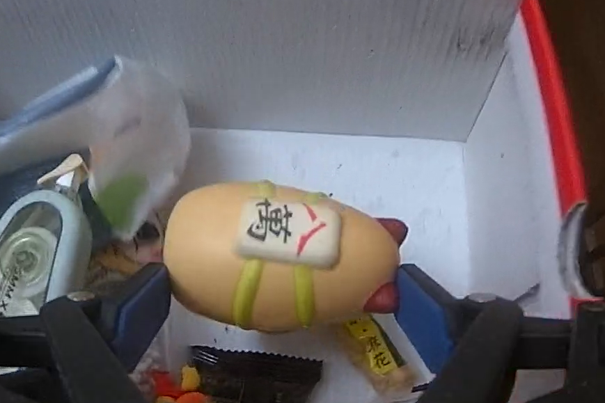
If the only one of the tan egg-shaped toy and the yellow packet at (x=374, y=353) left unmoved is the one nearest the lens, is the yellow packet at (x=374, y=353) left unmoved?
A: yes
B: no
=> B
After rotating the image a quarter turn to the right, would the dispenser sit above or below the dark snack packet at (x=253, y=381)?
A: below
B: above
=> B
Does the yellow packet at (x=374, y=353) fail to be farther from the lens than the tan egg-shaped toy?
A: yes
B: no
=> B
If a line-scan sensor read this frame column by column starting from the left edge, which would it capture first, the yellow packet at (x=374, y=353) or the dark snack packet at (x=253, y=381)?
A: the dark snack packet
B: the yellow packet
=> A
In OpenGL-style texture coordinates with v = 0 at the bottom of the image, which has the smaller v, the dark snack packet at (x=253, y=381) or the tan egg-shaped toy?
A: the tan egg-shaped toy
B: the dark snack packet
=> B
If a robot that mixes up left and right were told to grab the one on the left in this view, which of the dispenser or the tan egg-shaped toy would it grab?
A: the dispenser
B: the tan egg-shaped toy
=> B
